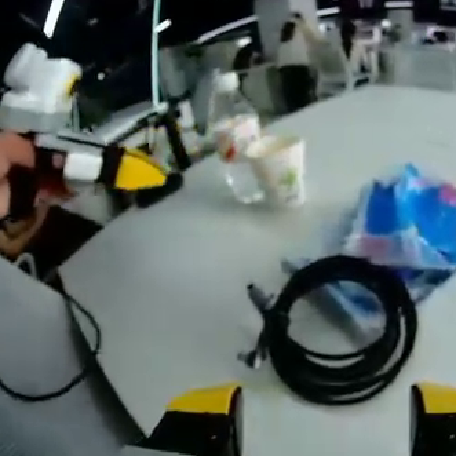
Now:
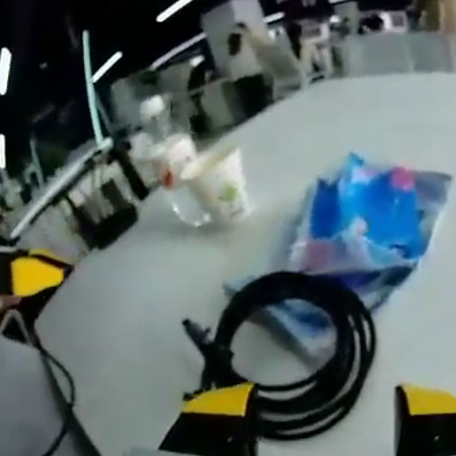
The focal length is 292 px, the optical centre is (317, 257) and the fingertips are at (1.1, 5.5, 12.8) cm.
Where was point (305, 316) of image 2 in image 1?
[358, 298]
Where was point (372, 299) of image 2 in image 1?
[417, 293]
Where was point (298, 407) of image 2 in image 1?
[344, 375]
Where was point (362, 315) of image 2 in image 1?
[409, 305]
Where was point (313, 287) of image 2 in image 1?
[374, 274]
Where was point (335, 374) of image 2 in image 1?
[379, 352]
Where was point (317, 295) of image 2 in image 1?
[377, 282]
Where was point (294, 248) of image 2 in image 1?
[349, 239]
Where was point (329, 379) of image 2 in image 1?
[374, 356]
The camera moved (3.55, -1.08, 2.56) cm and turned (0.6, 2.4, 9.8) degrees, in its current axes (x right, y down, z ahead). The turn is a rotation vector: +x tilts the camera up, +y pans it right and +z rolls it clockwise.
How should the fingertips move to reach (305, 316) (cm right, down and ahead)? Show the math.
In image 1: (358, 298)
Lens distortion: small
Corrected for the turn = (358, 298) rotated by (-0.6, -2.4, -9.8) degrees = (352, 294)
Parallax in x = 352 - 305 = 47 px
Pixels from centre = 352 - 317 = 35 px
Depth = (focal length * move right - pixels from centre * move ahead) / parallax = (292 * 3.55 - 35 * 2.56) / 47 = (1036.6 - 89.6) / 47 = 947 / 47 = 20.1 cm
Right of the camera = (x - centre x) * depth / focal length = (305 - 317) * 20.1 / 292 = -0.8 cm
Down from the camera = (y - centre y) * depth / focal length = (316 - 257) * 20.1 / 292 = 4.1 cm
From the fingertips = (right, down, depth) - fingertips = (-0.8, 4.1, 20.1) - (1.1, 5.5, 12.8) = (-1.9, -1.4, 7.3) cm
Would the fingertips close on that exact spot? no
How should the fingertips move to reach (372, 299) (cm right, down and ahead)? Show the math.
In image 1: (417, 293)
Lens distortion: too large to triangulate
Estimated depth ≈ 19.8 cm
Right of the camera = (x - centre x) * depth / focal length = (372 - 317) * 19.8 / 292 = 3.7 cm
Down from the camera = (y - centre y) * depth / focal length = (299 - 257) * 19.8 / 292 = 2.8 cm
From the fingertips = (right, down, depth) - fingertips = (3.7, 2.8, 19.8) - (1.1, 5.5, 12.8) = (2.6, -2.7, 7.0) cm
Would the fingertips close on that exact spot? no
